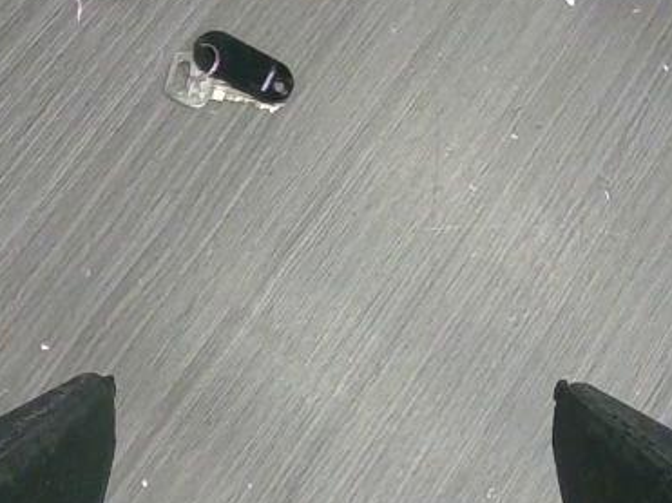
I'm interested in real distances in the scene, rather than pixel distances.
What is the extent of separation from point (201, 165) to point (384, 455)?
0.157 metres

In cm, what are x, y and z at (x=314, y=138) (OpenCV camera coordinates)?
(-1.0, -5.3, 37.2)

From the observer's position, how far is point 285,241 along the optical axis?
0.362 meters

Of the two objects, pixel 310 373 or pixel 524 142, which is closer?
pixel 310 373

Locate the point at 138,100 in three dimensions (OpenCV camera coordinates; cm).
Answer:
(-8.9, -6.8, 36.0)

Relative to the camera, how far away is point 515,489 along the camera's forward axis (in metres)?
0.364

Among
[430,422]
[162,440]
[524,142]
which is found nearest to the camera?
[162,440]

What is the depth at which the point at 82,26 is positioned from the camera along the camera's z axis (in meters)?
0.361

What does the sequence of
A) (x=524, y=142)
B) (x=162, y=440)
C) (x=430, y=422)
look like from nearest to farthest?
(x=162, y=440) < (x=430, y=422) < (x=524, y=142)

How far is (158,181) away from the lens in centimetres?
35.6

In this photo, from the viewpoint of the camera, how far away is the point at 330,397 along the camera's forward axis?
0.355 meters

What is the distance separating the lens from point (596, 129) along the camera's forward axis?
0.399 metres

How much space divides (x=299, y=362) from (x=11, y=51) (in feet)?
0.620

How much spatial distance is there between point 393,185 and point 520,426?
0.130 metres

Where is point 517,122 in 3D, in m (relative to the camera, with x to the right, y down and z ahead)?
(0.090, -0.064, 0.392)

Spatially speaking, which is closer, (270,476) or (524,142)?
(270,476)

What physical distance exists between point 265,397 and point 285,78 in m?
0.148

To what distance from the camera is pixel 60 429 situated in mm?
119

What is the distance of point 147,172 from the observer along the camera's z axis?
35.6 cm

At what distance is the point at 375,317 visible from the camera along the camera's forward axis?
364 mm

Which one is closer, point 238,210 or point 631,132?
point 238,210

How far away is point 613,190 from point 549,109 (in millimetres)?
52

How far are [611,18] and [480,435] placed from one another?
22.4cm
